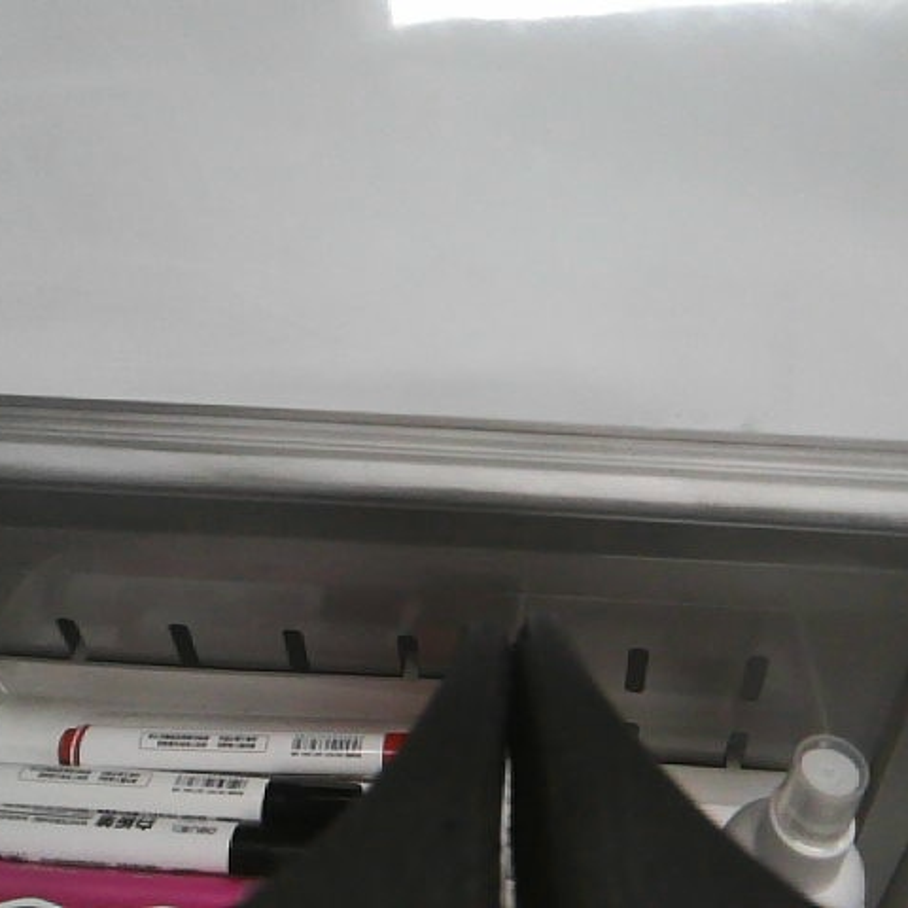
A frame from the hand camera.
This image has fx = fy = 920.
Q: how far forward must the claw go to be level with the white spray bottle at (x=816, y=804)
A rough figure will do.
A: 8 centimeters
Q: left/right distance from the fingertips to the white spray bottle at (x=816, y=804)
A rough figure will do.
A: Right by 7 centimeters
